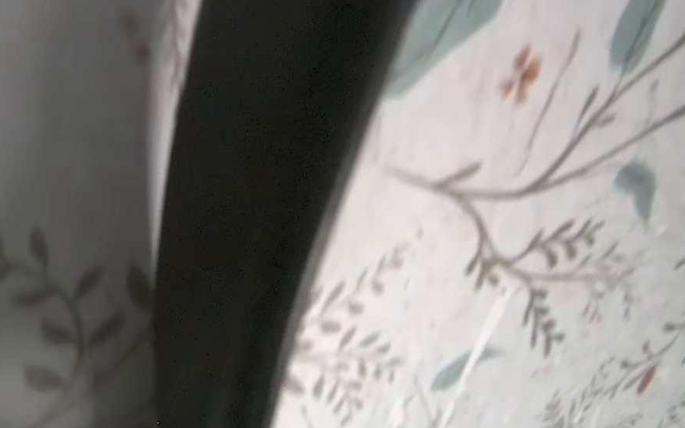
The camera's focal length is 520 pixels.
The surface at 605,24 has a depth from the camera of 0.13 m.
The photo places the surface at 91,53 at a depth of 0.06 m.
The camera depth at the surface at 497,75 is 0.11 m.
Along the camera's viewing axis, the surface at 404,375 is 0.12 m out.
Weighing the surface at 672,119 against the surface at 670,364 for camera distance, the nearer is the surface at 672,119.
